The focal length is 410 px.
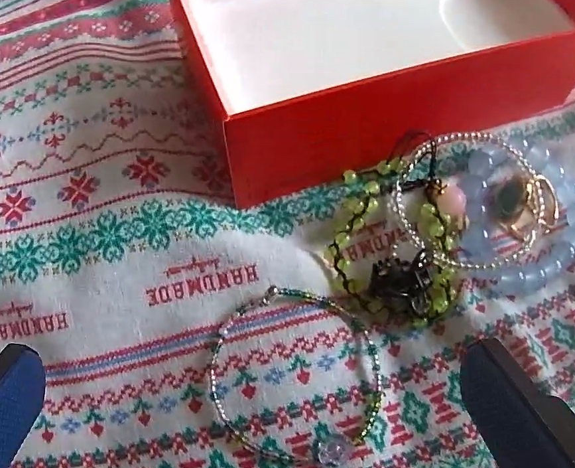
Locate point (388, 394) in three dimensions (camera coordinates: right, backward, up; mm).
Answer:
(37, -166, -58)

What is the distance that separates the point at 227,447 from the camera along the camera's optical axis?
15.3 cm

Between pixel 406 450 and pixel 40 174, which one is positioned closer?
pixel 406 450

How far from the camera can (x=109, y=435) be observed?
15.5 cm

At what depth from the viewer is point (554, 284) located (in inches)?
7.30

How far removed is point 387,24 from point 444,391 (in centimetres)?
15.1

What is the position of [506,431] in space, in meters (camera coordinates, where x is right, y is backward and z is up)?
(0.046, -0.088, -0.042)

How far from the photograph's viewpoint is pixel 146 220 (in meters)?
0.175

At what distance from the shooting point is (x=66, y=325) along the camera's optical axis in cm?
16.4

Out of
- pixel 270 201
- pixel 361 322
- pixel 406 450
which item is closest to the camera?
pixel 406 450

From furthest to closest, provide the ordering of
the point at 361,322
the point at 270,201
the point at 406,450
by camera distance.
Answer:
the point at 270,201
the point at 361,322
the point at 406,450

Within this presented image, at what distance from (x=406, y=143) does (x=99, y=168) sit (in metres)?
0.126

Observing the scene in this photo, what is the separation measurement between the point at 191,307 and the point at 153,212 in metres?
0.038

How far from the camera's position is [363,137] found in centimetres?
18.0

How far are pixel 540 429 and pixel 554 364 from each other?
104mm

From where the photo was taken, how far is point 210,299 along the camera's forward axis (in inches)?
6.89

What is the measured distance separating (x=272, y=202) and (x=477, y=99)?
96mm

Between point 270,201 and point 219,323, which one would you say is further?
point 270,201

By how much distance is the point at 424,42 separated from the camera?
7.50 inches

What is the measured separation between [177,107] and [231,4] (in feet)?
0.171

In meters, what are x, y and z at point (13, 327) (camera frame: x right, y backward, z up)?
(-0.104, -0.163, -0.038)

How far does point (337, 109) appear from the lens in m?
0.160

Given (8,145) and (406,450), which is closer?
(406,450)
